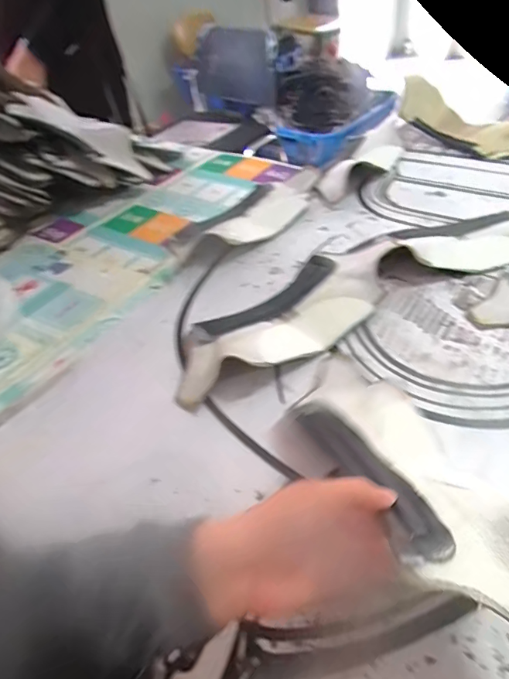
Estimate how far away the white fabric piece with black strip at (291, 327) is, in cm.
59.7
